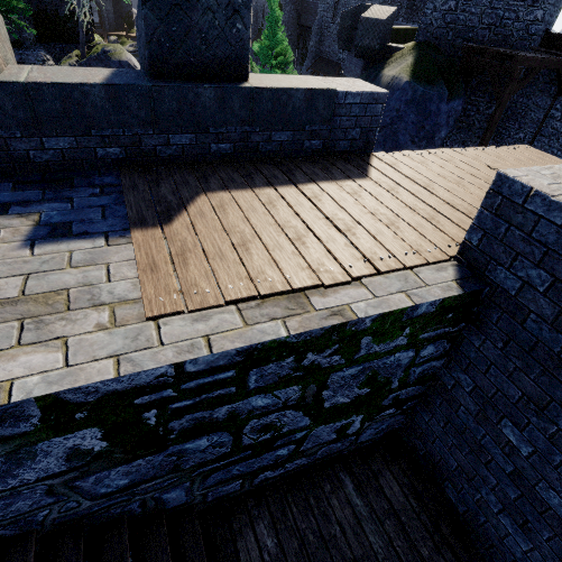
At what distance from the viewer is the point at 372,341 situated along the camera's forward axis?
133 inches

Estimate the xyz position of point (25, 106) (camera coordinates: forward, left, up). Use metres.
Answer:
(4.04, 2.93, 2.01)

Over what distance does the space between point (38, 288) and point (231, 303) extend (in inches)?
62.1

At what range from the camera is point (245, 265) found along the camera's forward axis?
3420 mm

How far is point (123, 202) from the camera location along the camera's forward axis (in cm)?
417

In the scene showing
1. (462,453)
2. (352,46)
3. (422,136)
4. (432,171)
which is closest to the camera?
(462,453)

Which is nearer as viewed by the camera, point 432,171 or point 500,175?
point 500,175

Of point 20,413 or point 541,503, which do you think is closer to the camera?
point 20,413

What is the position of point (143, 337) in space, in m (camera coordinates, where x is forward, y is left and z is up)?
(2.66, 1.03, -0.42)

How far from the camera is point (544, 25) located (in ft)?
51.3

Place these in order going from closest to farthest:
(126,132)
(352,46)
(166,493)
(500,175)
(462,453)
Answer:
1. (500,175)
2. (166,493)
3. (462,453)
4. (126,132)
5. (352,46)

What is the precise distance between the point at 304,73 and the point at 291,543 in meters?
45.7

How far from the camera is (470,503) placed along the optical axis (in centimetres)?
435

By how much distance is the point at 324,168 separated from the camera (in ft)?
18.2

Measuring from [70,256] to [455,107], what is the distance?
17379mm

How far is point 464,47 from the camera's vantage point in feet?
50.8

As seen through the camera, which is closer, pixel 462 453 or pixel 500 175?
pixel 500 175

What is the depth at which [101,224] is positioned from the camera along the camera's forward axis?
3756 millimetres

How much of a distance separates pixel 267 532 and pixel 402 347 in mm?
2713

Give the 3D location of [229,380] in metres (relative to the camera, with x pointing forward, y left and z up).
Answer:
(2.88, 0.42, -0.80)

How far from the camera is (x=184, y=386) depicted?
270 cm

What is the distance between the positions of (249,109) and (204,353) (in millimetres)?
3853

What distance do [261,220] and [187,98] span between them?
2.05 meters
